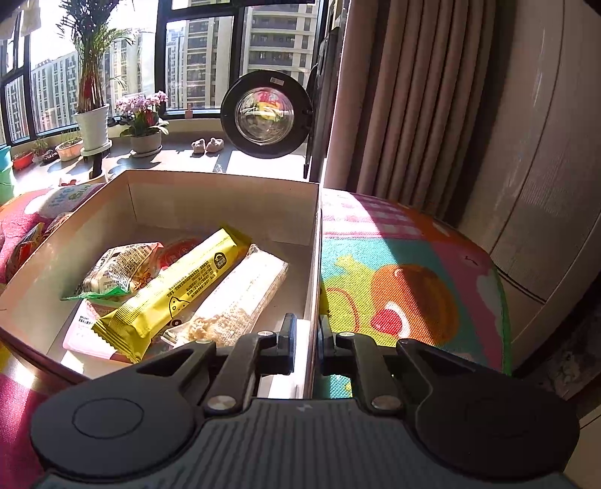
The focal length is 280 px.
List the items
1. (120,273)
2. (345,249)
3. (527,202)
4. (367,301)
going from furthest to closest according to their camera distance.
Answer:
(527,202) > (345,249) > (367,301) > (120,273)

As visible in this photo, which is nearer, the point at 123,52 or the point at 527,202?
the point at 527,202

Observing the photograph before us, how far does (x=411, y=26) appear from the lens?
343 millimetres

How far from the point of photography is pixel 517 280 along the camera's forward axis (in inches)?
14.54

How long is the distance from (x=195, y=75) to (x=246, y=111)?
107.2 centimetres

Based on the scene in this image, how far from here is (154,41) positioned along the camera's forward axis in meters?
1.56

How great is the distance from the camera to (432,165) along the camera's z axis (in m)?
0.50

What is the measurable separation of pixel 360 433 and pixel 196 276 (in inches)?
6.20

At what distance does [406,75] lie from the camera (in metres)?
0.40

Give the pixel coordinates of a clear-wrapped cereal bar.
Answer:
(240, 301)

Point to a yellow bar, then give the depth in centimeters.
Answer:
(177, 297), 16.1 centimeters

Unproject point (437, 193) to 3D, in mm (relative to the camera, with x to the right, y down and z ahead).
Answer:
(277, -133, 540)

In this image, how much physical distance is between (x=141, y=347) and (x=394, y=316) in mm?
179

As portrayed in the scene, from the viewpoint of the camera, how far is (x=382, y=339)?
0.619 feet

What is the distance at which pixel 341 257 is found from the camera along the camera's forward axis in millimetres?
257

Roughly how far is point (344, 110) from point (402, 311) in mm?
399

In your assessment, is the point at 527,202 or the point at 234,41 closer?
the point at 527,202

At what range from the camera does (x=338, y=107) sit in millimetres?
464

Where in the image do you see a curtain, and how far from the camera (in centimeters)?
(406, 113), 45.3 centimeters

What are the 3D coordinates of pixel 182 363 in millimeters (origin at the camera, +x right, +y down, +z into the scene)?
(-35, 30, 70)

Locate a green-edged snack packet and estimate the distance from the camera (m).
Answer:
[117,271], 0.169 m
